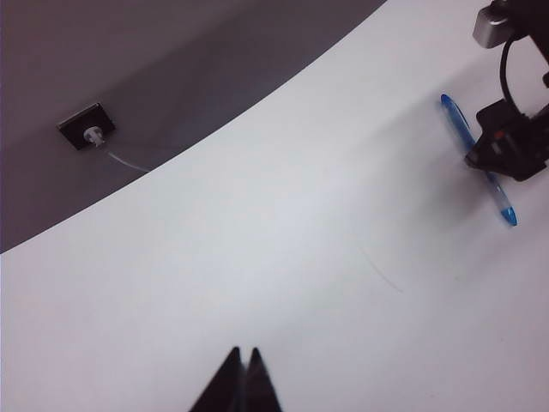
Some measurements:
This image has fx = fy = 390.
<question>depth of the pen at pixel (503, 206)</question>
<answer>About 15.0 inches.</answer>
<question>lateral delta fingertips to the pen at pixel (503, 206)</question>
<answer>Right: 8.8 inches.</answer>
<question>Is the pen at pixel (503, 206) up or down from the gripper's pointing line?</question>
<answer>Down.</answer>
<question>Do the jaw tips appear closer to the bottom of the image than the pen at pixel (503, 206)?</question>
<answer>Yes.</answer>
